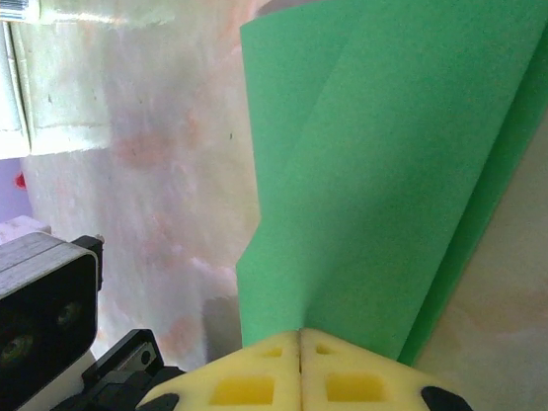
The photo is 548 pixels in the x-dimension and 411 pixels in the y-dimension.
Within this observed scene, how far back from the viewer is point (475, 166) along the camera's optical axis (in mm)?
65

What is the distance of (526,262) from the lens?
64 mm

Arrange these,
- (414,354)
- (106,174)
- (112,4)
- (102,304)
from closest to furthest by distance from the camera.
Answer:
(414,354) < (112,4) < (106,174) < (102,304)

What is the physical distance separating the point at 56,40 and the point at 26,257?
8.29 inches

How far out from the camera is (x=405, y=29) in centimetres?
6.5

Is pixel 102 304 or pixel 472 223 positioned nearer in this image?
pixel 472 223

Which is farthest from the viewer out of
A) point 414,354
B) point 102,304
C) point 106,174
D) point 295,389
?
point 102,304

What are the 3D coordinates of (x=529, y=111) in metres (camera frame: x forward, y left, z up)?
(0.058, -0.040, 0.015)

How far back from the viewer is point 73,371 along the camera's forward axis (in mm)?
152

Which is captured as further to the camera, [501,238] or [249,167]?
[249,167]

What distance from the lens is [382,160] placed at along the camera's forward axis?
74 mm

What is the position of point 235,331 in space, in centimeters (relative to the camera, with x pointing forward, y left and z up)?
(15.5, 1.5, -5.0)

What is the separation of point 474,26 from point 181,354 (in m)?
0.203

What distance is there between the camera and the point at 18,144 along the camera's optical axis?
45.4 centimetres

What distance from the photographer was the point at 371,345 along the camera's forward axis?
0.087m

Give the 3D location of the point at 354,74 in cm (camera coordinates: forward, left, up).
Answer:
(7.3, -1.6, 2.5)

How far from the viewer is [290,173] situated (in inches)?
3.46

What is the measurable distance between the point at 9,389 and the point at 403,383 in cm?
11.2

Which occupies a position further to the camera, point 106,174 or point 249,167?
point 106,174

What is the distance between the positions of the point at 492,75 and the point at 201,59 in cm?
9.6

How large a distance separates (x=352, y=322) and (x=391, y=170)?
3.7cm

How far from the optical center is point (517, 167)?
6.1 cm

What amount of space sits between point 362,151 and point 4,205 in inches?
27.81
